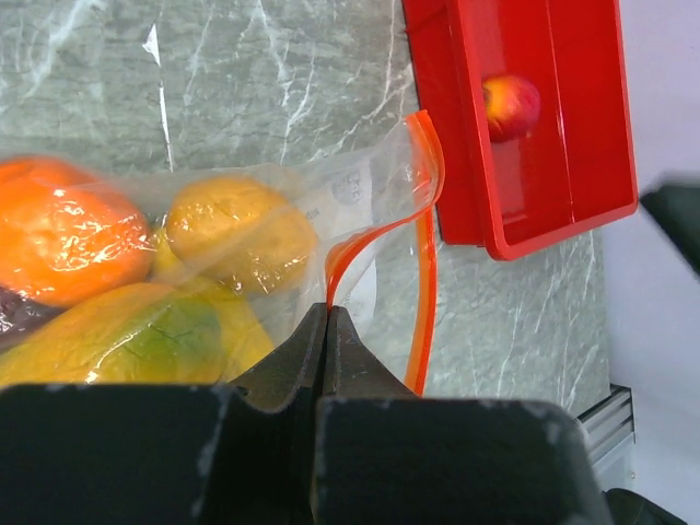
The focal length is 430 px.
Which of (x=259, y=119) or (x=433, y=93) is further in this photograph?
(x=433, y=93)

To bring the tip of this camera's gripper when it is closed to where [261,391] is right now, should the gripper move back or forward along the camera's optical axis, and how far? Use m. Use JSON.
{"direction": "back", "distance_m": 0.074}

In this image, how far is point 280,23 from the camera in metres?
0.33

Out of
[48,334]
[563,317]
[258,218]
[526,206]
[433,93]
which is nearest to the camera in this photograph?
[48,334]

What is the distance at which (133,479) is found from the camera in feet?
0.10

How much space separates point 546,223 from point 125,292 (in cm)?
42.7

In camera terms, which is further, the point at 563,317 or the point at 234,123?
the point at 563,317

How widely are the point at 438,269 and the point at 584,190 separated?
0.880 feet

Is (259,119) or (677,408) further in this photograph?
(677,408)

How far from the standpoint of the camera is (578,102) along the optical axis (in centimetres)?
53.3

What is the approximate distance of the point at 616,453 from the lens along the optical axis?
0.65 metres

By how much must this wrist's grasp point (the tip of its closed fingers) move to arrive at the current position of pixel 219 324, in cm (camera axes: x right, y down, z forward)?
(-5.9, 1.2, 6.6)

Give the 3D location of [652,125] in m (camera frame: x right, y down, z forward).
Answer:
(0.433, -0.199, 0.602)

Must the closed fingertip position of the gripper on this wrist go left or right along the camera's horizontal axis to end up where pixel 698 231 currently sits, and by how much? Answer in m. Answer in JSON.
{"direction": "right", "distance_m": 0.179}

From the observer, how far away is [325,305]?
14.3cm

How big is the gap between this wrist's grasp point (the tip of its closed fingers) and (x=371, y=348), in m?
0.24

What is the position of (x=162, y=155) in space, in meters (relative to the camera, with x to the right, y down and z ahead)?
(-0.123, -0.072, 0.280)

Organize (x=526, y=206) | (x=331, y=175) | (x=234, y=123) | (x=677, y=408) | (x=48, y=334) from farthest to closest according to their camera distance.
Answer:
(x=677, y=408) > (x=526, y=206) > (x=331, y=175) > (x=234, y=123) > (x=48, y=334)

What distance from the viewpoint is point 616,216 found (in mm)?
487

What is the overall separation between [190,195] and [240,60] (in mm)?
133

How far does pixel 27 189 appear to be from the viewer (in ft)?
0.66

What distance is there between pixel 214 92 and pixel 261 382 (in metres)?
0.27

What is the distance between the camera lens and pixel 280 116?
330mm

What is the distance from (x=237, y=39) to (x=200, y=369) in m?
0.24

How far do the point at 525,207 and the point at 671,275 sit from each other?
0.924 feet

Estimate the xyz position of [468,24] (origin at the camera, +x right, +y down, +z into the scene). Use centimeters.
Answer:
(9.5, -19.1, 33.6)

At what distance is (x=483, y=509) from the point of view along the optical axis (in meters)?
0.03
